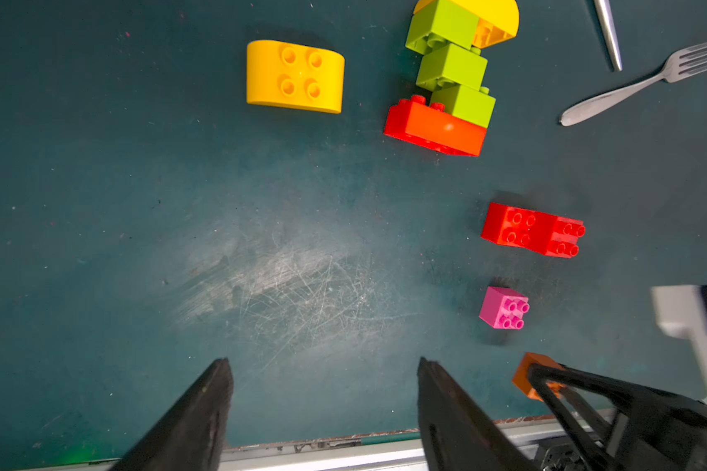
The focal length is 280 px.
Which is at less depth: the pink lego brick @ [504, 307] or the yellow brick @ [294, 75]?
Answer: yellow brick
